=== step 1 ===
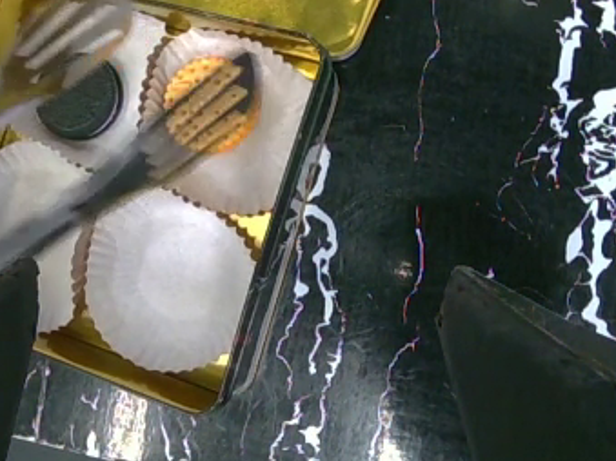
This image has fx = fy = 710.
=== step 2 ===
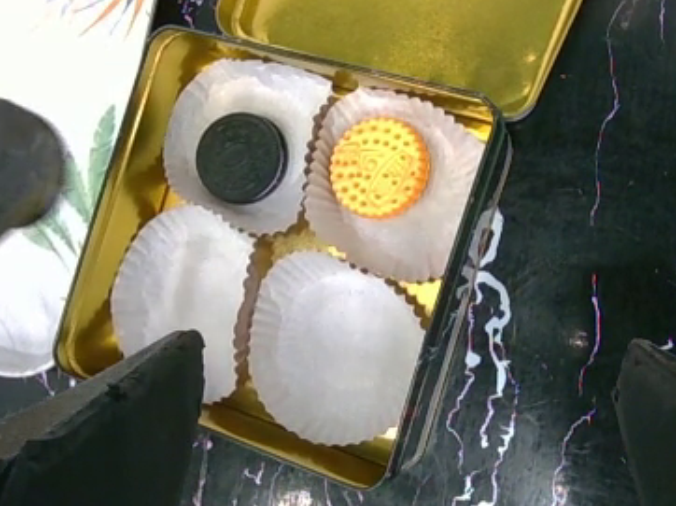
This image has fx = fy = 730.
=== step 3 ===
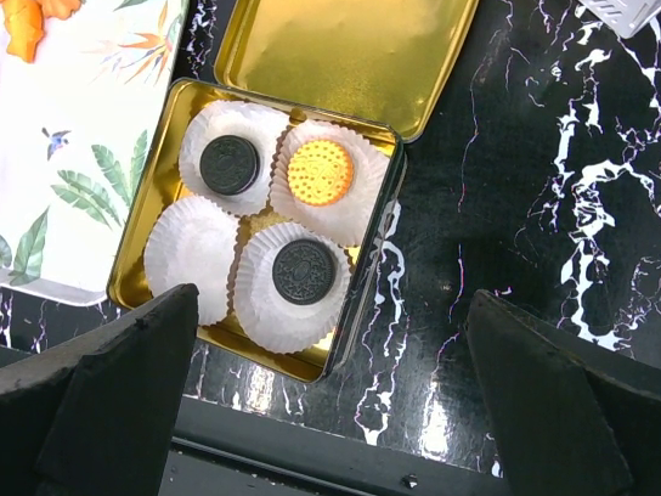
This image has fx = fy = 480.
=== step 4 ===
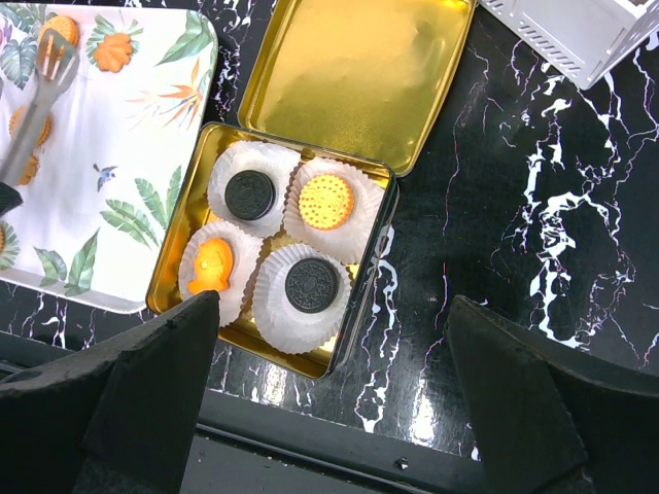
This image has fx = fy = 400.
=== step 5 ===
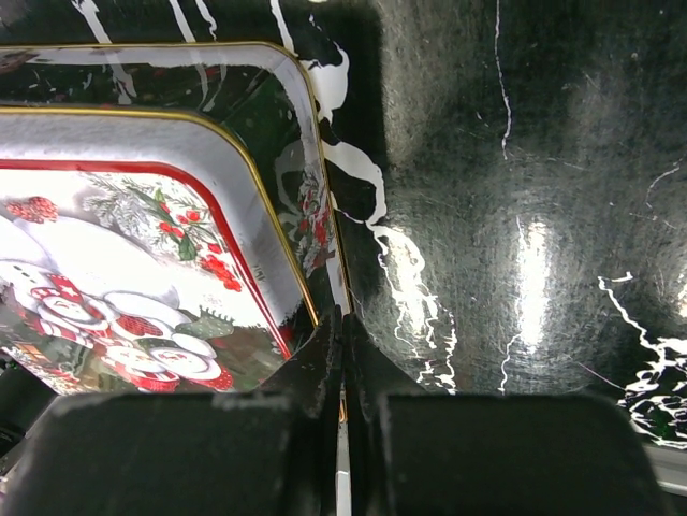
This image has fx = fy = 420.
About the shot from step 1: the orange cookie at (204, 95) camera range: 33 centimeters
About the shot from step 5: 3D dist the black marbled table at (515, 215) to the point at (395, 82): 6 centimeters
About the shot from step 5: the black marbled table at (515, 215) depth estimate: 14 centimeters
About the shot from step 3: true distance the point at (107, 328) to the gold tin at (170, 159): 27 centimeters
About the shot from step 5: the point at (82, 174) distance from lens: 10 centimeters
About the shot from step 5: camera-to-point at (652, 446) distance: 21 centimeters
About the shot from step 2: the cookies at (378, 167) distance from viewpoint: 34 centimeters
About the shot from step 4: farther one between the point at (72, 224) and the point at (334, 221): the point at (72, 224)
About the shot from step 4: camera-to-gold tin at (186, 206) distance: 35 centimeters
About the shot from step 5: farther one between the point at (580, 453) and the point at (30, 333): the point at (30, 333)
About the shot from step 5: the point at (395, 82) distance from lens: 12 centimeters
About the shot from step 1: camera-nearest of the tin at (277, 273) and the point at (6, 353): the point at (6, 353)
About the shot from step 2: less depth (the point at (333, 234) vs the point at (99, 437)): the point at (99, 437)
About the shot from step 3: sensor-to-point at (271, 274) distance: 35 centimeters
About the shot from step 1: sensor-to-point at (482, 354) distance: 13 centimeters
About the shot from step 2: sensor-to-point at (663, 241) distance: 31 centimeters
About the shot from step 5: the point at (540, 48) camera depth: 10 centimeters
